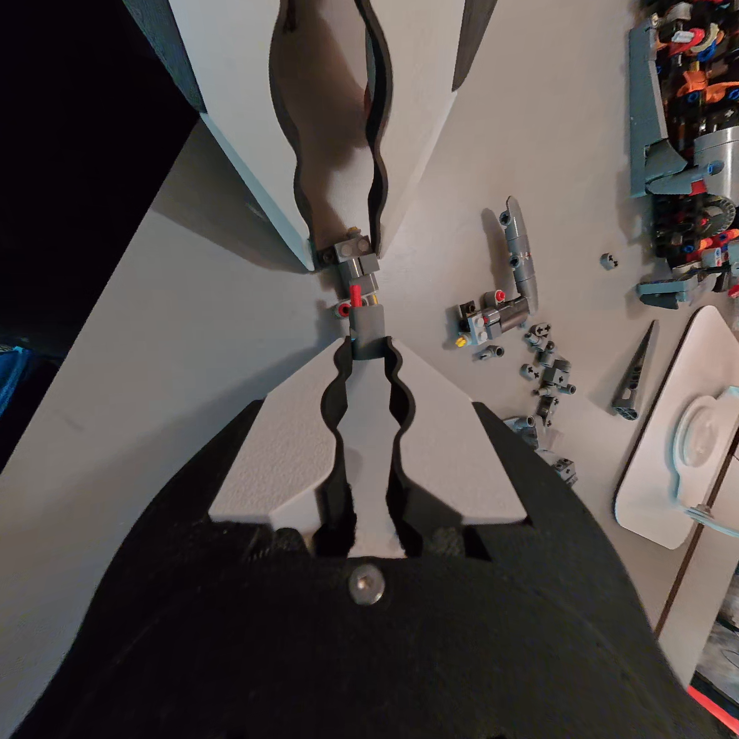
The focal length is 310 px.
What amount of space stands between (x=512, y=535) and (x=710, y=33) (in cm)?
33.3

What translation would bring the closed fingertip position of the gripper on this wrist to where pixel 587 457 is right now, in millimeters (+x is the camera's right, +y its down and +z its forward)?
(178, 87, 101)

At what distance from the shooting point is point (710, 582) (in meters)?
0.404

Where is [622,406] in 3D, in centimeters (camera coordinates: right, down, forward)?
(20.3, 3.0, 24.9)

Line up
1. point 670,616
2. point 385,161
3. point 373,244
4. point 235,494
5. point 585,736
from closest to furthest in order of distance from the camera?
1. point 585,736
2. point 235,494
3. point 385,161
4. point 373,244
5. point 670,616

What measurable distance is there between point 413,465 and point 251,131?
10.2 cm

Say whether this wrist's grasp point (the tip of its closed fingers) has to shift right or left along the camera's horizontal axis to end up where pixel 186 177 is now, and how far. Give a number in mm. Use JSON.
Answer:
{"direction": "left", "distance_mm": 71}

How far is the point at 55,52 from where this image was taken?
0.104 meters

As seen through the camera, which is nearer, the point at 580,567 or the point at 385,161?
the point at 580,567

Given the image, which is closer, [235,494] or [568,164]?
[235,494]

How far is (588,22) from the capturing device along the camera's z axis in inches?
7.45

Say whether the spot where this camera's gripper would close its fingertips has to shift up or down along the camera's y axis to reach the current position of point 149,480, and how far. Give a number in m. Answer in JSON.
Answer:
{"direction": "down", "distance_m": 0.062}

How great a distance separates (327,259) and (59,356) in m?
0.323

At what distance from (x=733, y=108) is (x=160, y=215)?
0.346 m

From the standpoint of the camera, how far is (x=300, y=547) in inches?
2.26

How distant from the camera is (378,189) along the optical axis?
0.115 meters

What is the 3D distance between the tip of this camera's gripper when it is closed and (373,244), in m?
0.043

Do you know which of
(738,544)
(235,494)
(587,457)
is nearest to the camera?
(235,494)

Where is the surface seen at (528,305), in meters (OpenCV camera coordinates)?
(0.093, -0.038, 0.182)

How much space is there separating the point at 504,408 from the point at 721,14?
27.7 centimetres

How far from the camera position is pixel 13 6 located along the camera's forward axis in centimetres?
9.9

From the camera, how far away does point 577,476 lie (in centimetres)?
25.2

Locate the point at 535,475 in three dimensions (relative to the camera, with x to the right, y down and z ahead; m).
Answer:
(0.039, 0.025, 0.072)

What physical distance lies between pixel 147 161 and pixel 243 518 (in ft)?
0.443

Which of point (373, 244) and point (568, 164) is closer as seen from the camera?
point (373, 244)

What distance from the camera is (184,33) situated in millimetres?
72

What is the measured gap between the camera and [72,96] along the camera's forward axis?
0.106 m
